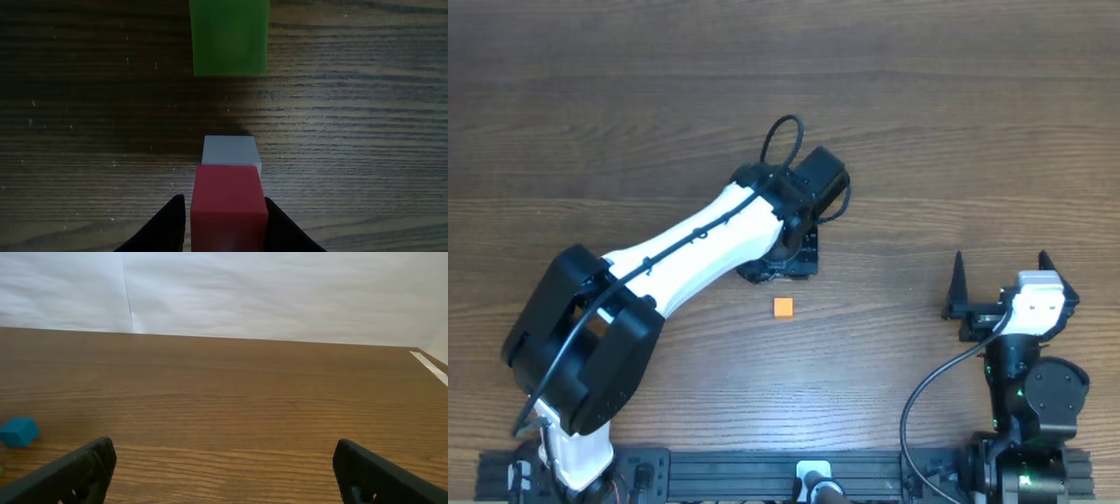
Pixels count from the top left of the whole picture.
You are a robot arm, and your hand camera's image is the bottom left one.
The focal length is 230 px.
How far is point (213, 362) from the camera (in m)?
0.521
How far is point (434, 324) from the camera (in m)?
0.628
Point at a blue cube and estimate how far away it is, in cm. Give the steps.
Pixel: (18, 431)
Endpoints: (20, 417), (20, 447)
Apparent span = 447 - 417 = 30 px
True span ≈ 3.9 cm
Depth = focal length × true span / apparent span = 230 × 3.9 / 30 = 29.9 cm
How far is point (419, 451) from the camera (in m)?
0.329
